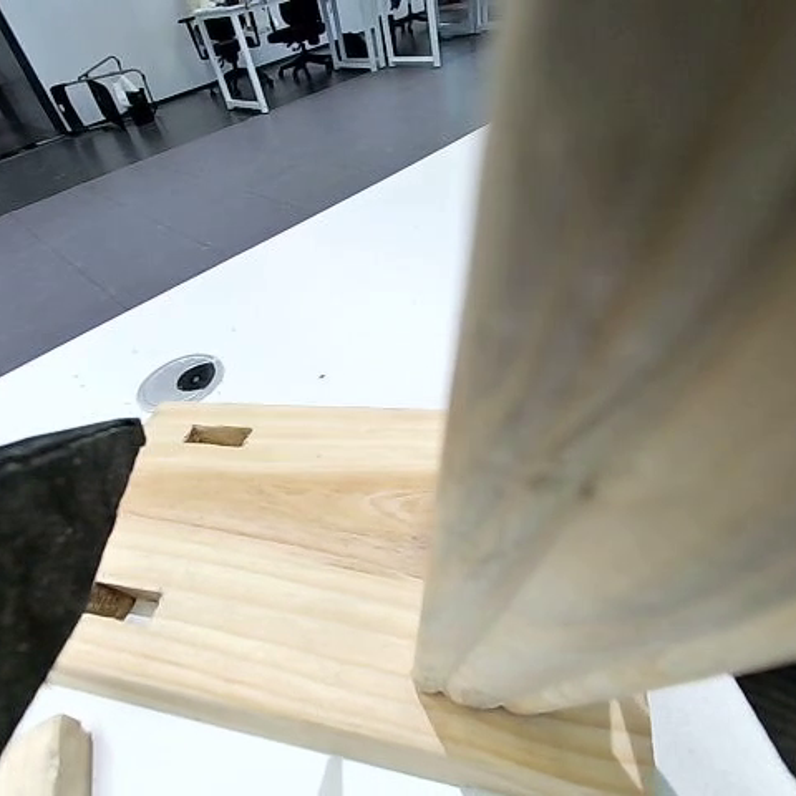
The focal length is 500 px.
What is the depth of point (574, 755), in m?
0.121
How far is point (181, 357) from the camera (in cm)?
39.8
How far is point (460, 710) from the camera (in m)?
0.133
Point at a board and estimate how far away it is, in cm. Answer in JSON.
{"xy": [269, 543], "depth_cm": 20.5}
